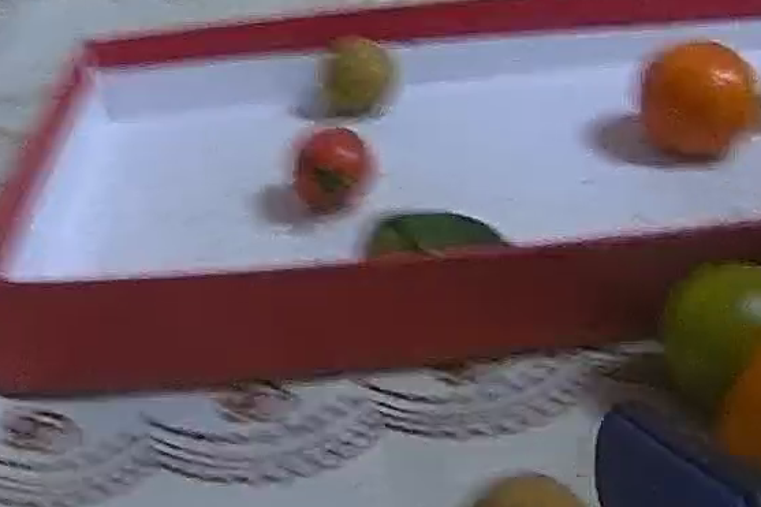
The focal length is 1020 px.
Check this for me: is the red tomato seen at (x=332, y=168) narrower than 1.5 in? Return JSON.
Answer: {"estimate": true}
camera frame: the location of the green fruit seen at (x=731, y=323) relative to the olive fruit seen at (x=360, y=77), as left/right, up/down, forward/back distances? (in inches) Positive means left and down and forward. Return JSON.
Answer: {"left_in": -2.5, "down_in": 2.6, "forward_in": -6.8}
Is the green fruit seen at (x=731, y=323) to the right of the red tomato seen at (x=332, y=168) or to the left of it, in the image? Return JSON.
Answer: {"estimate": "right"}
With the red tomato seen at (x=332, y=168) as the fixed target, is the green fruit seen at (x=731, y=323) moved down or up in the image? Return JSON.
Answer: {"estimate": "up"}
